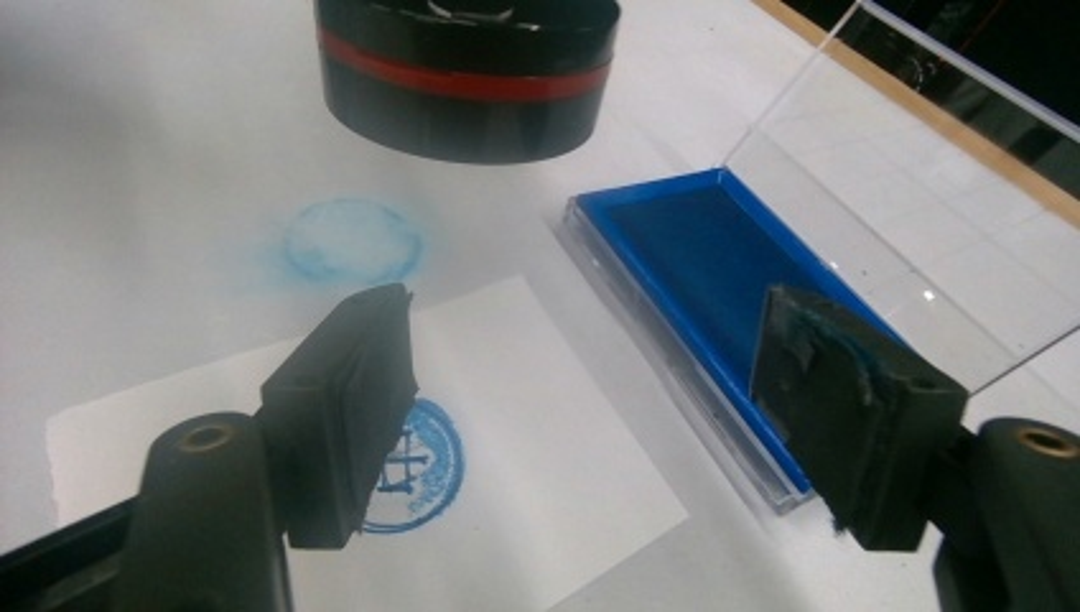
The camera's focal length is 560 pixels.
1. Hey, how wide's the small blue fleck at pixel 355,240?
approximately 4.8 centimeters
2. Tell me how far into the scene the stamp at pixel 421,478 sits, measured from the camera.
approximately 15.4 centimeters
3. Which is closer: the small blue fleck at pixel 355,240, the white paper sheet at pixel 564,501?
the white paper sheet
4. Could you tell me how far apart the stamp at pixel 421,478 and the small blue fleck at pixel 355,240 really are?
approximately 9.5 centimeters
